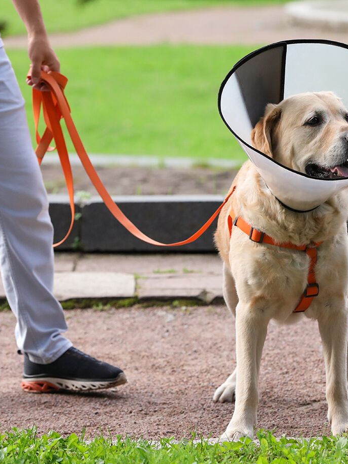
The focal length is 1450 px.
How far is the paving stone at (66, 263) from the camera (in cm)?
1085.2
